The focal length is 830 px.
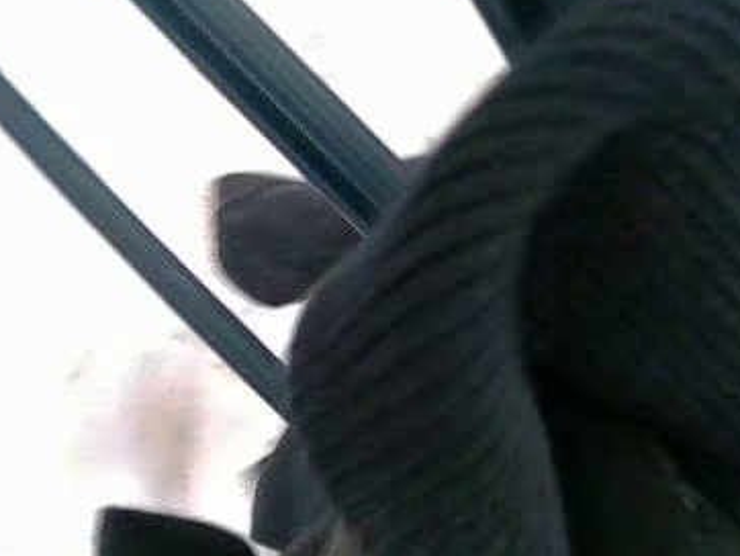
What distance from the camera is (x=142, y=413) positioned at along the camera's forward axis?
743mm

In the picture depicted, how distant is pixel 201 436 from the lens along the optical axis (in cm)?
75.5

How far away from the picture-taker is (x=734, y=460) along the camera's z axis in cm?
6.6

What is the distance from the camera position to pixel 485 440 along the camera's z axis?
0.06 metres

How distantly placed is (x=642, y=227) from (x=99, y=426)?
0.73 m

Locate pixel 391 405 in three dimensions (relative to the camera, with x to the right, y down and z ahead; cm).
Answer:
(0.1, 0.9, 5.6)

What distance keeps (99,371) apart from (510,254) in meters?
0.73

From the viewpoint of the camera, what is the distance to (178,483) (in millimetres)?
743

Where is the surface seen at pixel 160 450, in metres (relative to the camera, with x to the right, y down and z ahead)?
(-0.190, 0.157, 0.743)

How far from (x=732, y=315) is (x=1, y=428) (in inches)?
29.16

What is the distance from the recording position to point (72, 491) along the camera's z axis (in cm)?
71.5

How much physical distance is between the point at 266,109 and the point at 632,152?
66mm

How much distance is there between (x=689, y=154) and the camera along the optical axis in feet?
0.19

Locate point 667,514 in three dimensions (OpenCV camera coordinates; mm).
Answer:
(22, 17, 59)

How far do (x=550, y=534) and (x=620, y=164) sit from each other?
27 mm

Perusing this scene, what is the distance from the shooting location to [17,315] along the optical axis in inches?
28.56

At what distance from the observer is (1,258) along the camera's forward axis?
73.0cm

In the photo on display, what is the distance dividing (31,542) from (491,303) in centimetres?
74.0
